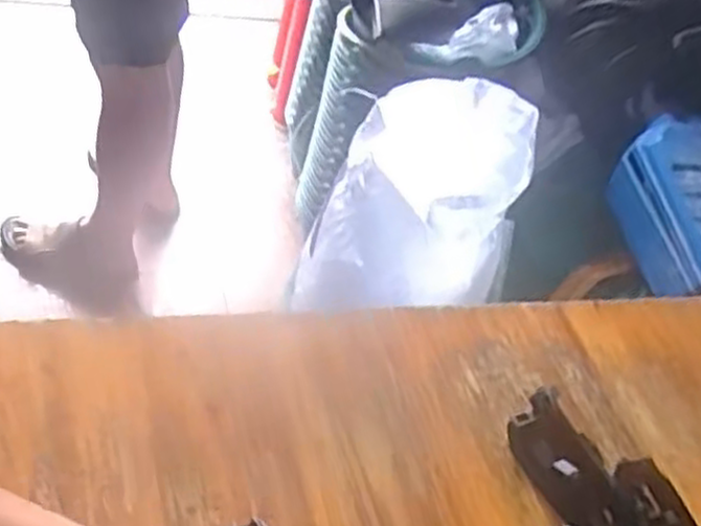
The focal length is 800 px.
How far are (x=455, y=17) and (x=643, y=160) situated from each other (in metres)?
0.363

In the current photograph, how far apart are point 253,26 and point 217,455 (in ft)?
7.626

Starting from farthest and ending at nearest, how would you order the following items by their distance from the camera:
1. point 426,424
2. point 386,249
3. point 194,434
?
1. point 386,249
2. point 426,424
3. point 194,434

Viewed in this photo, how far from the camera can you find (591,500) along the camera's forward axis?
1.368 ft

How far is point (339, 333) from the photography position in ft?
1.482

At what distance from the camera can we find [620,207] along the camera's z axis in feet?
4.150

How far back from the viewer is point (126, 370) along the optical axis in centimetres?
39.8

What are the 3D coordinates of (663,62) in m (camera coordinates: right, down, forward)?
(0.481, -0.311, 1.423)

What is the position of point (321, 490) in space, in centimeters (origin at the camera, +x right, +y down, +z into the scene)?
(-1.5, 11.1, 38.1)

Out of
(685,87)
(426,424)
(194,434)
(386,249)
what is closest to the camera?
(194,434)

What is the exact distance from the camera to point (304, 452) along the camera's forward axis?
0.391 meters

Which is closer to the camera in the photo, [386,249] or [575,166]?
[386,249]

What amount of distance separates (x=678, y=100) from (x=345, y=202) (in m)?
0.949

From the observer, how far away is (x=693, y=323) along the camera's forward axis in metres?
0.558

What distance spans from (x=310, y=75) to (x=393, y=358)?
1.343 m

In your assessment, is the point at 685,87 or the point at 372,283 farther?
the point at 685,87

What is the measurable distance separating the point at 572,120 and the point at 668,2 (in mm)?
213

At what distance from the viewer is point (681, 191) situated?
49.23 inches

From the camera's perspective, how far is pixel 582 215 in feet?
4.924

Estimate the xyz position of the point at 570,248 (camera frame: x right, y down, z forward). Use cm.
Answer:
(37.1, -1.8, 150.1)

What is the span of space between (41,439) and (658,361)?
1.221 ft

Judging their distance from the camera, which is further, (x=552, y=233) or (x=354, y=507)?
(x=552, y=233)

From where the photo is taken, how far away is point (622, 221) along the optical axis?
49.52 inches
